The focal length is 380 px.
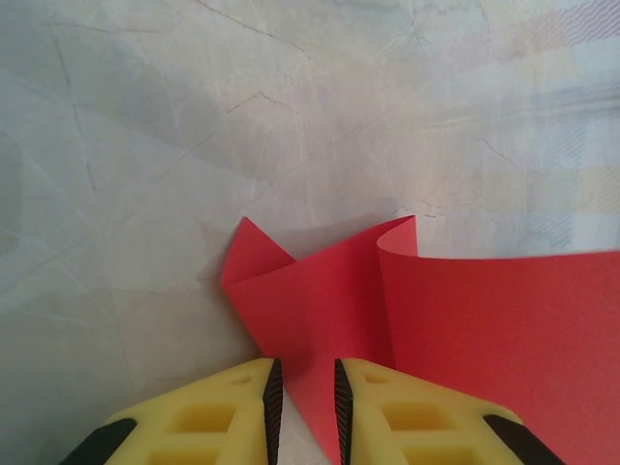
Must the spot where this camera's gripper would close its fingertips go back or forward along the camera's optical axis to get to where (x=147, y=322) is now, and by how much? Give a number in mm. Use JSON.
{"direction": "back", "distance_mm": 19}

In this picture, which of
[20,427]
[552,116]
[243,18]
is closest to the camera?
[20,427]

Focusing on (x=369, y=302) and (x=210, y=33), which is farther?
(x=369, y=302)

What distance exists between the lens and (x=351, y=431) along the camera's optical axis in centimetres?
7.3

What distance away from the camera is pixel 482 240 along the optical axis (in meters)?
0.193

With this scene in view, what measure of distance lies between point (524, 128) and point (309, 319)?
205mm

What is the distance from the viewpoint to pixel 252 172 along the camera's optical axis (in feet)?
0.292

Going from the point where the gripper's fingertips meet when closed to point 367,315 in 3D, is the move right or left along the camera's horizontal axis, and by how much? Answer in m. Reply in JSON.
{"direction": "right", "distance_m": 0.018}

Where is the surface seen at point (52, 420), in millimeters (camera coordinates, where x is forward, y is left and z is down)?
(64, 43, 32)

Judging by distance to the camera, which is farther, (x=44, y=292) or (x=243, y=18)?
(x=243, y=18)

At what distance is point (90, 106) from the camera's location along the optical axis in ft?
0.210

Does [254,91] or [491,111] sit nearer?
[254,91]

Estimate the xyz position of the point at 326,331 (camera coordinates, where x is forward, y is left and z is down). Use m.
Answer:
(0.099, -0.006, 0.026)

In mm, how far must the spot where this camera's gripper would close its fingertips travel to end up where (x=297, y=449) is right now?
30

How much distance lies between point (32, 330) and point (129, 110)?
1.60 inches

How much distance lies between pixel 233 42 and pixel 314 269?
0.055m

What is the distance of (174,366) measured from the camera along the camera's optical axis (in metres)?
0.079

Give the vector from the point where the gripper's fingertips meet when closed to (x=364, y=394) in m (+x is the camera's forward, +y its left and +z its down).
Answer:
(-0.023, -0.010, -0.006)

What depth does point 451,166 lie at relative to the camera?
161mm

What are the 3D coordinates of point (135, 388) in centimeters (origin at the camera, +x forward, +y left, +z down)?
(7.3, 3.3, 3.0)

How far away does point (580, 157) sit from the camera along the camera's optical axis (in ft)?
1.147

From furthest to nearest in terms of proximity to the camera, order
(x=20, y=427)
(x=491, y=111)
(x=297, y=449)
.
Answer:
(x=491, y=111) → (x=297, y=449) → (x=20, y=427)

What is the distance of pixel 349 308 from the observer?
106mm

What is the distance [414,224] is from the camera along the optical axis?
135mm

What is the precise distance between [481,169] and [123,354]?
17.4 centimetres
